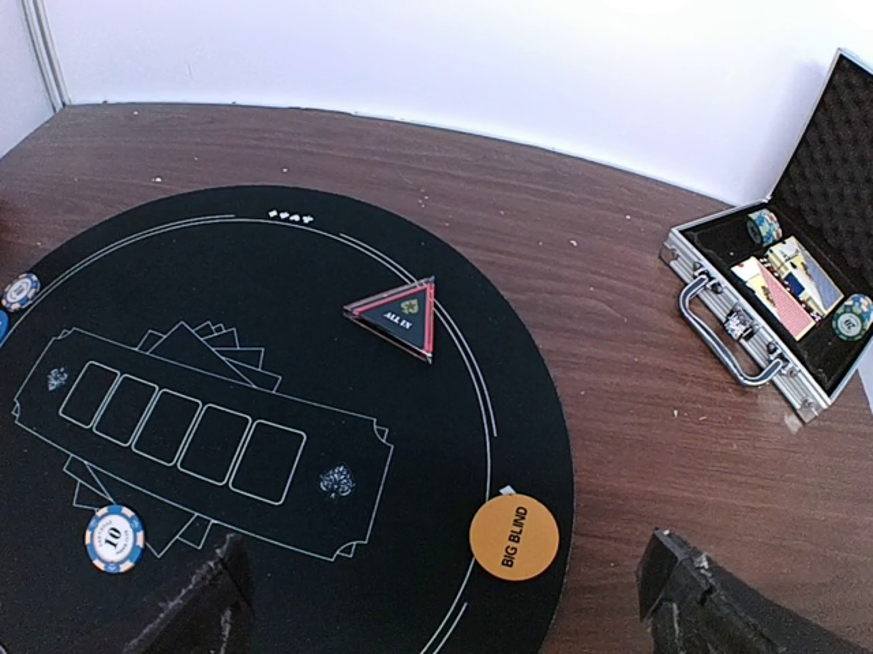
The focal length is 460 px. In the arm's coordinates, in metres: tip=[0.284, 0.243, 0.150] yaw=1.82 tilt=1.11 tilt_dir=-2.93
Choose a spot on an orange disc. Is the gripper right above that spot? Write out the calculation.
Orange disc: at (513, 530)
Where the gripper would land: (427, 613)
Error right in the image ~ 0.045 m
Error up in the image ~ 0.044 m
Image right, in the arm's axes = (cos(yaw), sin(yaw)) = (cos(1.82), sin(1.82)) = (-0.247, 0.969)
Image up, in the arm's axes = (-sin(yaw), cos(yaw)) = (-0.969, -0.247)
Move = error right * image right + error up * image up = 0.045 * (-0.247, 0.969) + 0.044 * (-0.969, -0.247) = (-0.054, 0.033) m
Goal = tip + move = (0.284, 0.243) + (-0.054, 0.033) = (0.230, 0.276) m
Distance to move = sqrt((-0.054)**2 + 0.033**2) = 0.063 m
Lined up (within 0.02 m)? 0.063 >= 0.02, so no
